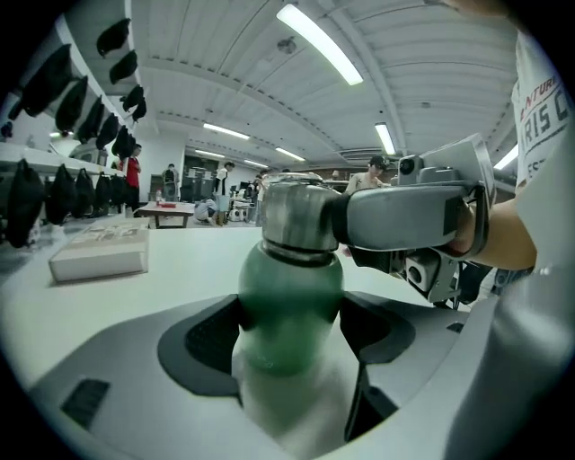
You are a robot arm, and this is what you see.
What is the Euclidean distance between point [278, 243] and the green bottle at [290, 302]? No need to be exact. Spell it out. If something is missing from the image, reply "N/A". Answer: Three centimetres
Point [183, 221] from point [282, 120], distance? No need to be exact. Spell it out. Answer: Three hundred eleven centimetres
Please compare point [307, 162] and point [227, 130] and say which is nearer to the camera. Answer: Point [227, 130]
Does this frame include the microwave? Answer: Nope
